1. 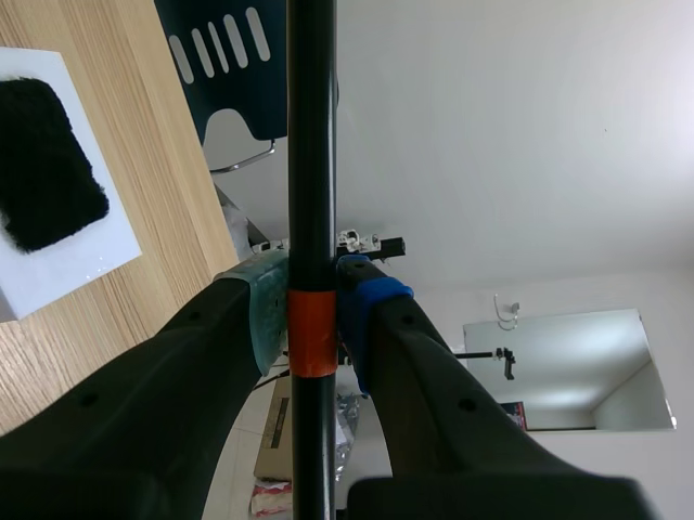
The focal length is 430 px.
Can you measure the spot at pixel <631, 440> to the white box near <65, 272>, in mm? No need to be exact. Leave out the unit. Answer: 2397
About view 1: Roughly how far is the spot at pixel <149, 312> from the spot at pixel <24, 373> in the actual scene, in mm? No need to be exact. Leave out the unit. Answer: 135
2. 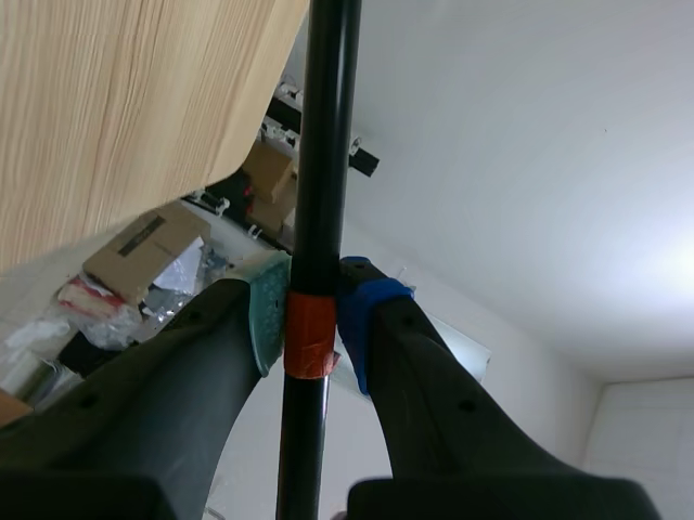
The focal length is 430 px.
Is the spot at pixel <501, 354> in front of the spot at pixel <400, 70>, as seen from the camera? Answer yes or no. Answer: no
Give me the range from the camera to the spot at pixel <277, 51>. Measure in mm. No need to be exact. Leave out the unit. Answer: 407
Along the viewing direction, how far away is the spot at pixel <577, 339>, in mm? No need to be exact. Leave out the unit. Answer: 2232
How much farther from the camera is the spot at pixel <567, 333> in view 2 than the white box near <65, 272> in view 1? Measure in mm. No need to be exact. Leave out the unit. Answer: 1951
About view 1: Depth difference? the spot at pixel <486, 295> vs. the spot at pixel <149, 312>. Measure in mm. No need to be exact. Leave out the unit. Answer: 1982
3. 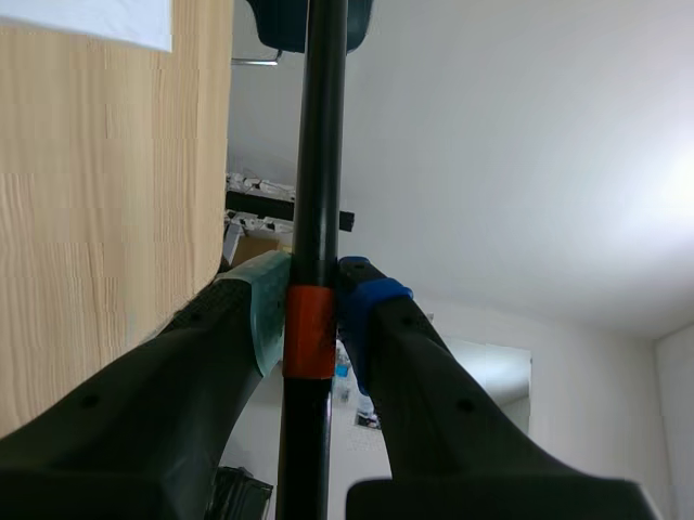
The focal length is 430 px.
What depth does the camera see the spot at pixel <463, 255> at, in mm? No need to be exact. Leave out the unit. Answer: 2021
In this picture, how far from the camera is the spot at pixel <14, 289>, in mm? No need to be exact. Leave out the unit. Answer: 256
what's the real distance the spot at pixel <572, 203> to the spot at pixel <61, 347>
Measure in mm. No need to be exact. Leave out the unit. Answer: 1668
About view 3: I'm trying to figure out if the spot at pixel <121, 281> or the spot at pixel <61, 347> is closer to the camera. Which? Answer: spot at pixel <61, 347>
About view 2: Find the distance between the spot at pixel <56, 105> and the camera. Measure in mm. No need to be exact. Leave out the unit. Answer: 216
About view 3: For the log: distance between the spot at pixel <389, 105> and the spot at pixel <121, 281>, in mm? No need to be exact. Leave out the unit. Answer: 1176
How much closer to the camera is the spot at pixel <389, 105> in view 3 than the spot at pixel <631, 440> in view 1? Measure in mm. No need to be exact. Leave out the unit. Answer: 584
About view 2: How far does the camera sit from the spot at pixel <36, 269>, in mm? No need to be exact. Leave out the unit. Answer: 1403
